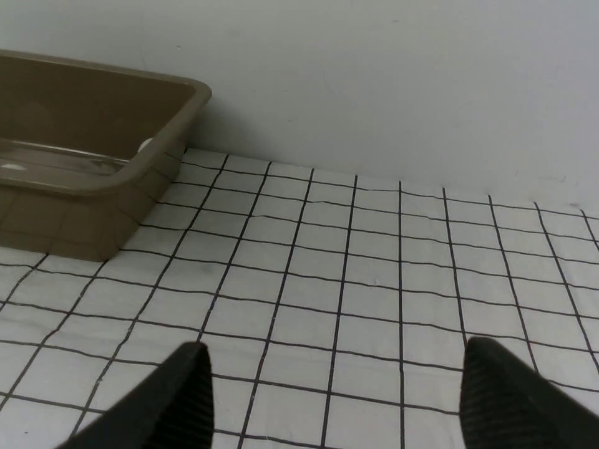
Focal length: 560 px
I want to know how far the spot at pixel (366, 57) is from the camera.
Its depth is about 22.0 inches.

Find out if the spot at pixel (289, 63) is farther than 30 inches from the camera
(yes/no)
no

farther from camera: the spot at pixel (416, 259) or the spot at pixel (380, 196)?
It would be the spot at pixel (380, 196).

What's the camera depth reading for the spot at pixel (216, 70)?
It's roughly 23.5 inches from the lens.

